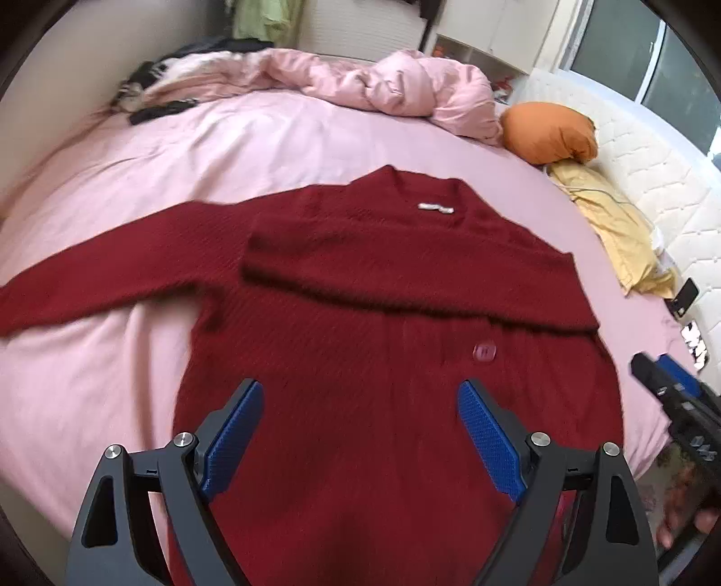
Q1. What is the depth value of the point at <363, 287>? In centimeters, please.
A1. Roughly 27.4 cm.

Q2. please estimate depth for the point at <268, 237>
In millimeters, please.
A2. Roughly 274 mm.

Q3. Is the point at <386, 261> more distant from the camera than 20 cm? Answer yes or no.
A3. Yes.

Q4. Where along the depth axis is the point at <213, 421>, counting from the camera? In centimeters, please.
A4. Roughly 7.8 cm.

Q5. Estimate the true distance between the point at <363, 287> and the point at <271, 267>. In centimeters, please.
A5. Roughly 9.3 cm.

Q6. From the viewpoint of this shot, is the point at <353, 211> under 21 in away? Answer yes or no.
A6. Yes.

